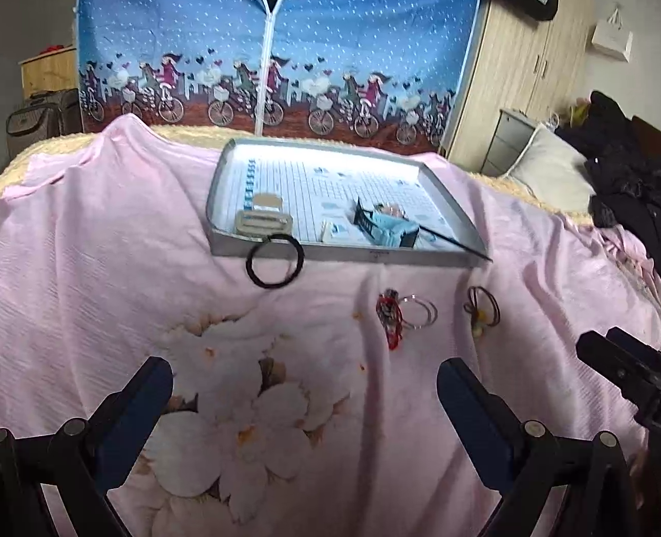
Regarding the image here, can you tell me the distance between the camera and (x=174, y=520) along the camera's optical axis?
10.6 centimetres

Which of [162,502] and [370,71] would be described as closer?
[162,502]

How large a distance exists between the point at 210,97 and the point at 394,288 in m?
1.01

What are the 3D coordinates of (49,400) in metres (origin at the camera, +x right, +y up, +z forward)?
(-0.170, -0.083, 0.122)

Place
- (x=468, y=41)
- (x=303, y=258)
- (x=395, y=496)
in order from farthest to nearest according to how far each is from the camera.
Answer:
(x=468, y=41)
(x=303, y=258)
(x=395, y=496)

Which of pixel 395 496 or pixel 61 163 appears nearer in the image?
pixel 395 496

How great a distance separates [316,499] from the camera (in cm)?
14.7

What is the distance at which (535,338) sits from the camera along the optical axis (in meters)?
0.31

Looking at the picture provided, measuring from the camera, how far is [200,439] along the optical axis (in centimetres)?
14.4

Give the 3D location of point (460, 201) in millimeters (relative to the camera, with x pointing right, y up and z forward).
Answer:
(243, 123, 540)

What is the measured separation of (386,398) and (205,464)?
128 mm

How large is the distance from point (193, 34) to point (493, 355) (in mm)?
1187

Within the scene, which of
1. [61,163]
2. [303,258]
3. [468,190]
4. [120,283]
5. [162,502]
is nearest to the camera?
[162,502]

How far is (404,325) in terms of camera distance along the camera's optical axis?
299mm

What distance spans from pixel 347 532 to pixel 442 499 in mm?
70

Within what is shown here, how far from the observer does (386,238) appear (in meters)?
0.36

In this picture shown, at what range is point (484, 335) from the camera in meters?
0.30

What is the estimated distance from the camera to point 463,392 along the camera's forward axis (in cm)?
8.6

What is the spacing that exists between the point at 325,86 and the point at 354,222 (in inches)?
32.40

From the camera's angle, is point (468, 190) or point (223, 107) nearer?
point (468, 190)

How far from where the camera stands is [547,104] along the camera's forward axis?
114.4 cm

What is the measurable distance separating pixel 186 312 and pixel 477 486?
0.27 meters

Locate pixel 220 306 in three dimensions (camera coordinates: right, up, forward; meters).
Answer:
(-0.098, -0.034, 0.268)
